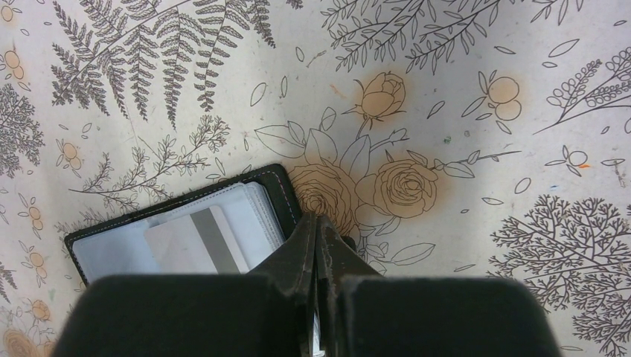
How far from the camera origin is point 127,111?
0.169m

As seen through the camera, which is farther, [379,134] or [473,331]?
[379,134]

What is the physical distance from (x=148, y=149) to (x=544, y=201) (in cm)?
18.7

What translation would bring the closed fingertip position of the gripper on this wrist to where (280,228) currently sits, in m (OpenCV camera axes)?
(-0.017, 0.004, 0.002)

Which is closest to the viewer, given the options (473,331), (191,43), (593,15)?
(473,331)

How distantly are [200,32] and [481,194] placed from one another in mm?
142

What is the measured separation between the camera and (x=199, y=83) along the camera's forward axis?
0.153m

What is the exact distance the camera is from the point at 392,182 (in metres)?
0.139

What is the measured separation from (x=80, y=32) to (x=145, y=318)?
7.65 inches

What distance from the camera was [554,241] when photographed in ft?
0.415

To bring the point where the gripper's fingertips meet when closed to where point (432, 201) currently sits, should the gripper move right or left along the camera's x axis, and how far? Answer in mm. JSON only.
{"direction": "right", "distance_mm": 49}

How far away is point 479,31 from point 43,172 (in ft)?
0.821

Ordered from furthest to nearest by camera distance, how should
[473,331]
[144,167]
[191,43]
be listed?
[144,167], [191,43], [473,331]

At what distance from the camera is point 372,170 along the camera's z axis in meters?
0.140

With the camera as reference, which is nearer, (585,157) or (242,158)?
(585,157)

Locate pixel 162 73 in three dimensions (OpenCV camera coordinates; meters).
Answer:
(-0.077, -0.054, 0.158)

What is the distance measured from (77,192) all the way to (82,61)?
7.8 cm

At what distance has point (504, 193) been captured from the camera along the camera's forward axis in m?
0.127

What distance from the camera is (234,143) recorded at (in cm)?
15.6

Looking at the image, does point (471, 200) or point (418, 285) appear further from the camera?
point (471, 200)

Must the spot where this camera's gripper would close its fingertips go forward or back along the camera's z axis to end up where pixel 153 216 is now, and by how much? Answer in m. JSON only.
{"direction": "forward", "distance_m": 0.026}

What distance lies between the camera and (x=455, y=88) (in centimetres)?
12.3

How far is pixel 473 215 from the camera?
133mm

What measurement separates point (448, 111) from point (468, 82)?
0.041 ft

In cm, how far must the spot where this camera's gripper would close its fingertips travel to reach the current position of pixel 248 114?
5.9

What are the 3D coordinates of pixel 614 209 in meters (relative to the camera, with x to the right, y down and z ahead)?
(0.109, 0.010, 0.118)

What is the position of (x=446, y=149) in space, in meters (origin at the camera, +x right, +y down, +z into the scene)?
(0.051, -0.013, 0.129)
